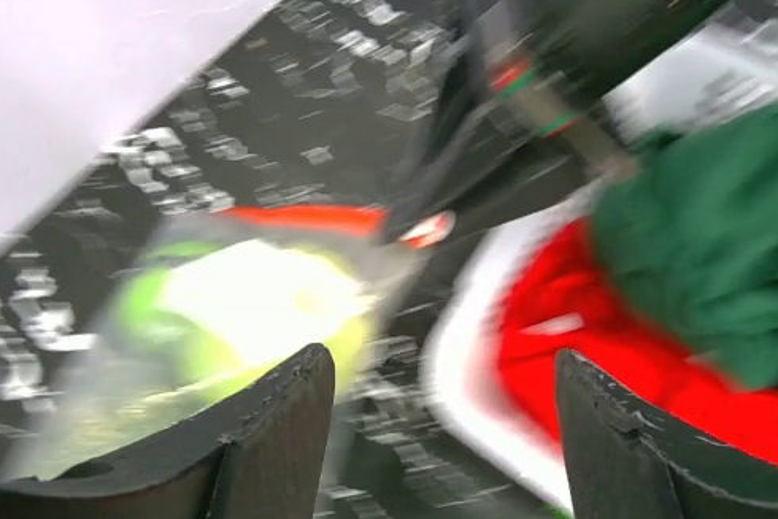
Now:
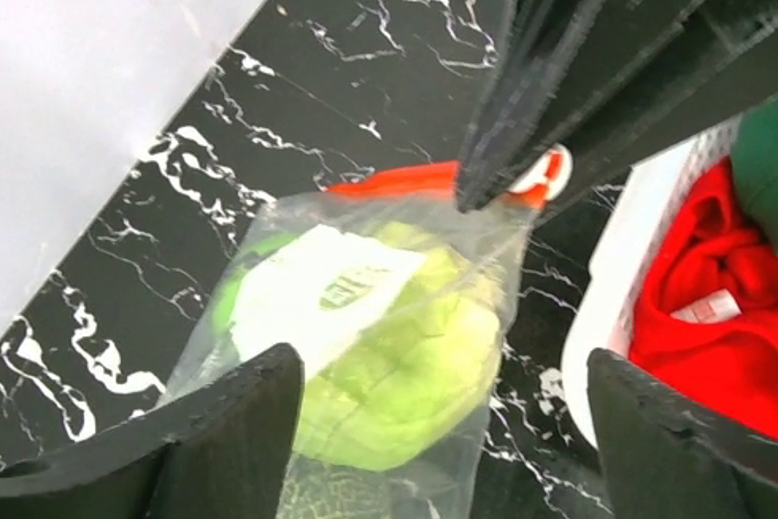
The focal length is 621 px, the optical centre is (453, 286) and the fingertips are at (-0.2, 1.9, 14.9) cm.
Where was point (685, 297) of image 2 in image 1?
[536, 317]
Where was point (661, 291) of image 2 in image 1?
[518, 311]
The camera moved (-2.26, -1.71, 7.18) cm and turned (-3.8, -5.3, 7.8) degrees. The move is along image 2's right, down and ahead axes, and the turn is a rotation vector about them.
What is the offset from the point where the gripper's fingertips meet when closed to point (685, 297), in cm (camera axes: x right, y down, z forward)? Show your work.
Same point in image 1: (536, 317)
Lens distortion: small
Corrected for the turn = (536, 317) rotated by (3.8, 5.3, -7.8) degrees = (596, 260)
Shift in x = 596 − 685 = -89 px
Pixels from centre = 596 − 453 = 143 px
Depth = (focal length × move right − pixels from centre × move ahead) ÷ shift = (621 × (-2.26) − 143 × 7.18) ÷ (-89) = (-1403.46 − 1026.74) ÷ (-89) = -2430.2 ÷ (-89) = 27.3 cm
Right of the camera = (x − centre x) × depth ÷ focal length = (685 − 453) × 27.3 ÷ 621 = 10.2 cm
Down from the camera = (y − centre y) × depth ÷ focal length = (297 − 286) × 27.3 ÷ 621 = 0.5 cm
Offset = (right, down, depth) − fingertips = (10.2, 0.5, 27.3) − (-0.2, 1.9, 14.9) = (10.4, -1.4, 12.4) cm
Between the fingers? no
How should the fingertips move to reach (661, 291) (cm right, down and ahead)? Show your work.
Same point in image 1: (518, 311)
Lens distortion: small
Corrected for the turn = (518, 311) rotated by (3.8, 5.3, -7.8) degrees = (577, 257)
Shift in x = 577 − 661 = -84 px
Pixels from centre = 577 − 453 = 124 px
Depth = (focal length × move right − pixels from centre × move ahead) ÷ shift = (621 × (-2.26) − 124 × 7.18) ÷ (-84) = (-1403.46 − 890.32) ÷ (-84) = -2293.78 ÷ (-84) = 27.3 cm
Right of the camera = (x − centre x) × depth ÷ focal length = (661 − 453) × 27.3 ÷ 621 = 9.1 cm
Down from the camera = (y − centre y) × depth ÷ focal length = (291 − 286) × 27.3 ÷ 621 = 0.2 cm
Offset = (right, down, depth) − fingertips = (9.1, 0.2, 27.3) − (-0.2, 1.9, 14.9) = (9.3, -1.7, 12.4) cm
Between the fingers? no
